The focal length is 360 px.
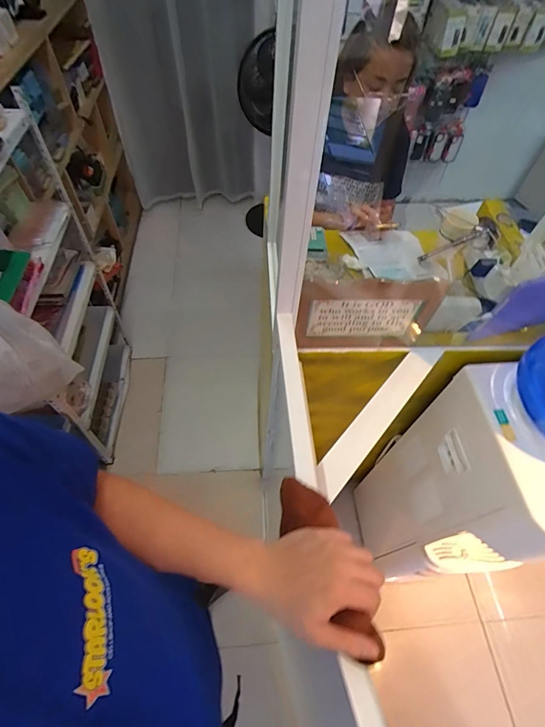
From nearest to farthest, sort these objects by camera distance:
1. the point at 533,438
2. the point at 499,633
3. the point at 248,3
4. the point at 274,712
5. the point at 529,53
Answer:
1. the point at 533,438
2. the point at 274,712
3. the point at 499,633
4. the point at 248,3
5. the point at 529,53

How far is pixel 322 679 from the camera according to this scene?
1.140m

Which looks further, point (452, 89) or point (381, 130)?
point (452, 89)

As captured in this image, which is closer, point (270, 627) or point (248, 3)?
point (270, 627)

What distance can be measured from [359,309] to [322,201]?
0.744 meters

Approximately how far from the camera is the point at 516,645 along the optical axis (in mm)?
1273

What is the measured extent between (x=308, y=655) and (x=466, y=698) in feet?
1.768

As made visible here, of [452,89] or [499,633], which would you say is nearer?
[499,633]

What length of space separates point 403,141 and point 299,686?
1732mm

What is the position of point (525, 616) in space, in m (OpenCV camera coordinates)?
(0.909, 0.909, 1.311)

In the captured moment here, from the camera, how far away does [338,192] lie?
1.190 metres

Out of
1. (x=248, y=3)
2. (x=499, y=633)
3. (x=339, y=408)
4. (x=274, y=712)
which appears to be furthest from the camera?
(x=248, y=3)

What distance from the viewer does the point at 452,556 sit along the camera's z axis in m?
0.922

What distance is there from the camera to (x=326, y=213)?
1.207 meters

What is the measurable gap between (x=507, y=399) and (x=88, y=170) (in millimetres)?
1998

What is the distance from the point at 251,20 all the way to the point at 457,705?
277.1cm

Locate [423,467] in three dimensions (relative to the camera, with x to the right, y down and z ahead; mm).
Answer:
(376, 257, 905)

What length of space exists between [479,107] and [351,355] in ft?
7.423

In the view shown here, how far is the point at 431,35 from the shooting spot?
178.9cm

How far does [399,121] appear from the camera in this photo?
1.100m

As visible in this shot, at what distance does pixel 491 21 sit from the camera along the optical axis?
5.758ft

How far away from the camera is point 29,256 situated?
1008 mm

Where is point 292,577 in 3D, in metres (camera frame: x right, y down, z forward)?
(0.021, 0.215, 0.367)
